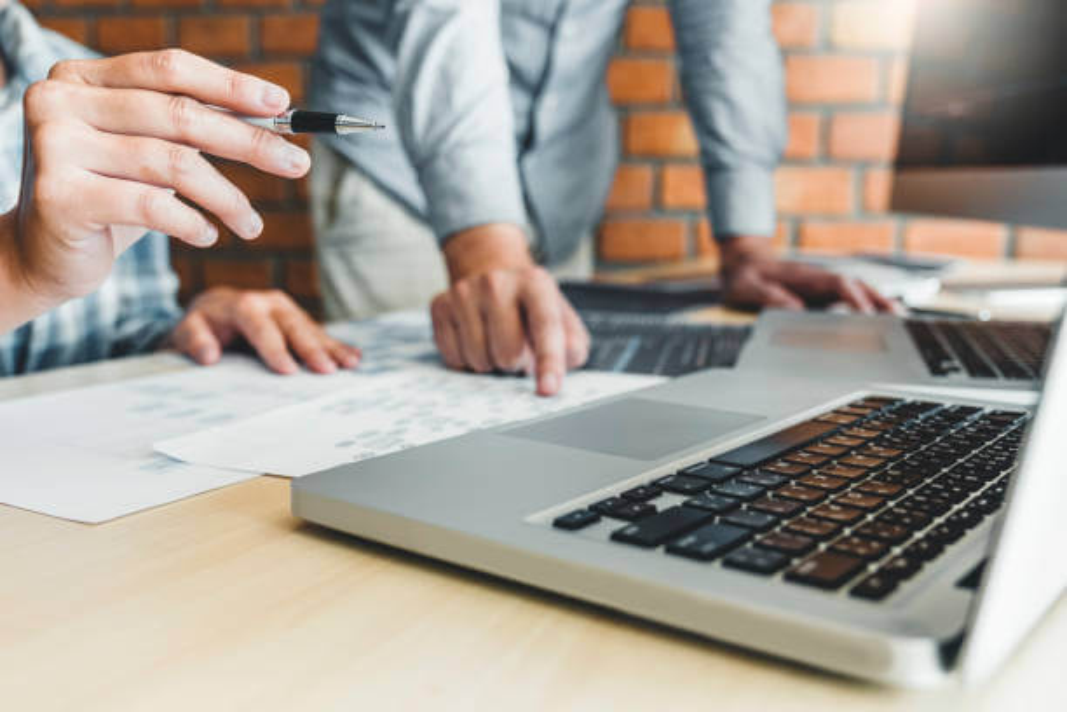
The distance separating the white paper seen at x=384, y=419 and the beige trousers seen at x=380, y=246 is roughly 0.74 m.
